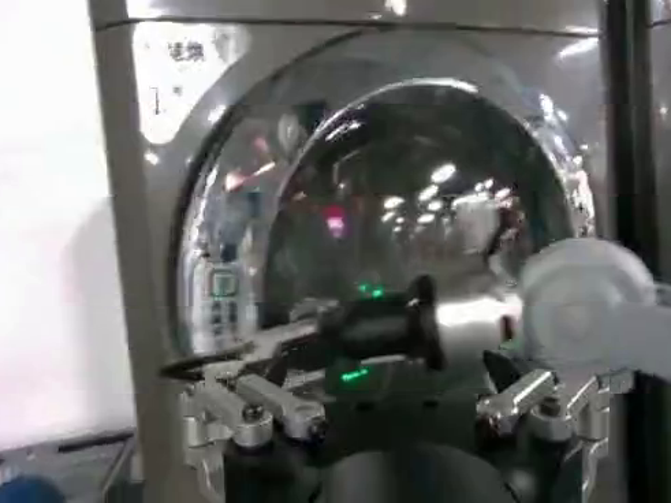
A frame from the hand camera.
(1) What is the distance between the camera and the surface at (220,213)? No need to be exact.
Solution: About 525 mm
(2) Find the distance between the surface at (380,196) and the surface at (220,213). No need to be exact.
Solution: About 198 mm
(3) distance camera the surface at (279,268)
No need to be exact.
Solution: About 553 mm
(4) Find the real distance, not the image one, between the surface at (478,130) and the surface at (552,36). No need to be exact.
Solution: About 173 mm
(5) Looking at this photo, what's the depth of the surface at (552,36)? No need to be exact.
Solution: About 593 mm
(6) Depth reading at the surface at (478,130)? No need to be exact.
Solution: About 582 mm
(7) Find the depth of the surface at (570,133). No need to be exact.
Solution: About 605 mm
